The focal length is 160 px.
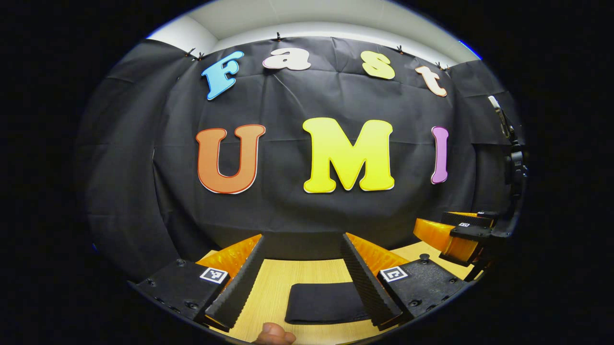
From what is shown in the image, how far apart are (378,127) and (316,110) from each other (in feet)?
0.662

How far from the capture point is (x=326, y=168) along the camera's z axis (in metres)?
0.432

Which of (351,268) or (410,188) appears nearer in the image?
(351,268)

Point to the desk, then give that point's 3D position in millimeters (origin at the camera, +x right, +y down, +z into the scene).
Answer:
(268, 288), at (-129, 439, 369)

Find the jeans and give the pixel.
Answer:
(325,303)

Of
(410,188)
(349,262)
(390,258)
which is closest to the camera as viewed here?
(390,258)

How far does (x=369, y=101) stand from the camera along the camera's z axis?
43.8 centimetres

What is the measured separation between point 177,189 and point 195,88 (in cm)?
47.3

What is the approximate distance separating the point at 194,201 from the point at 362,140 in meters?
0.608

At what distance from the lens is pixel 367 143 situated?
429 millimetres

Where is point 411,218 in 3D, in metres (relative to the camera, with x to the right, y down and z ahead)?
(0.379, 0.184, 0.439)

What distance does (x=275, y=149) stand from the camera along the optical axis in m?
0.436

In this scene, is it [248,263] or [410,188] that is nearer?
[248,263]

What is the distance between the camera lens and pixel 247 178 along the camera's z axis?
437mm

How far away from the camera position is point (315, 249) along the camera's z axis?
0.455m

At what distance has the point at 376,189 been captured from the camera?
0.434m

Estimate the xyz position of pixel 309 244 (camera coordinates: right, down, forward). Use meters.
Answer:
(0.010, 0.262, 0.452)

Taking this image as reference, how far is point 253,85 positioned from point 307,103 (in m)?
0.216

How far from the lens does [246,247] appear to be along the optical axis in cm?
11.2
